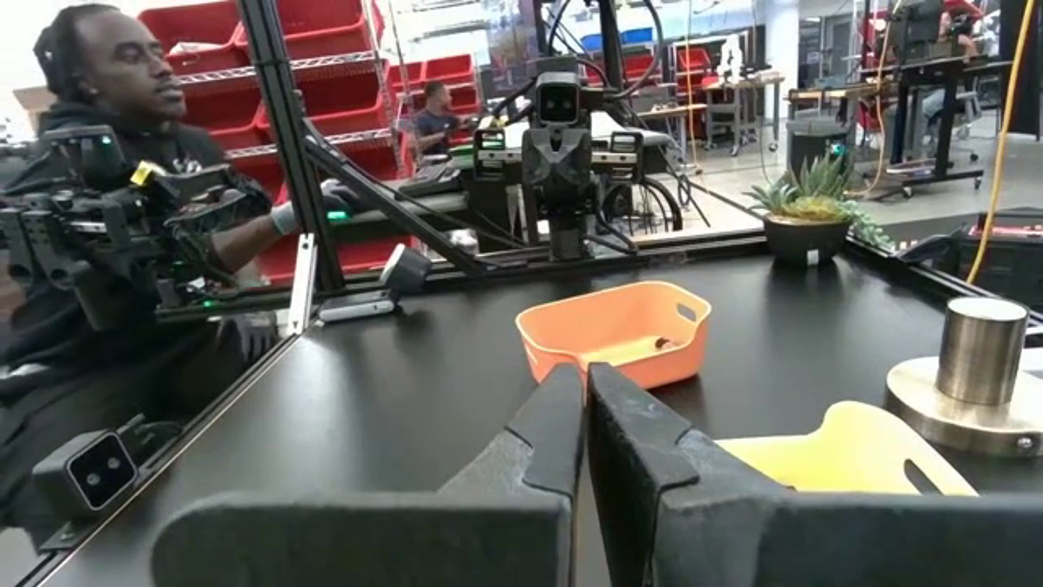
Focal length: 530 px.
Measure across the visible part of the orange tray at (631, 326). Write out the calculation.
Actual span: about 16.4 cm
Edge pixels: (522, 335), (706, 335)
Apparent span = 706 - 522 = 184 px
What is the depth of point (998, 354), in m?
0.337
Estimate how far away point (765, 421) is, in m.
0.401
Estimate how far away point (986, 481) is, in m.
0.316
